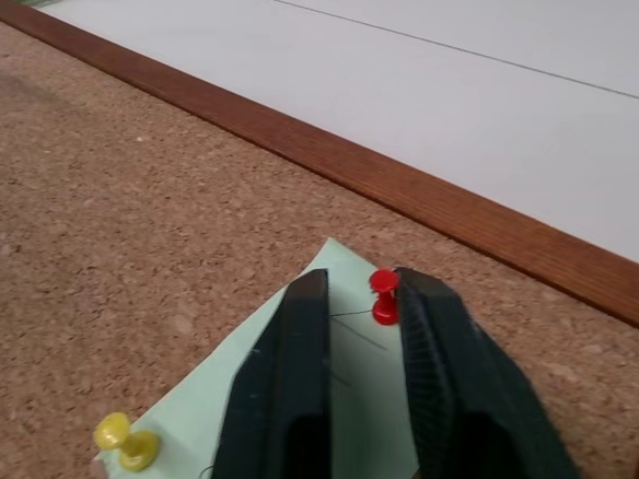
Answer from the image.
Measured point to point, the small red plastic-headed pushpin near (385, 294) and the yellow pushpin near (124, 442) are 2.3 in apart.
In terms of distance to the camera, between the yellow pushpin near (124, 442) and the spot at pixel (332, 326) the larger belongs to the spot at pixel (332, 326).
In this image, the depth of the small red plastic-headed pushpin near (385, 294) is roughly 3.8 in.
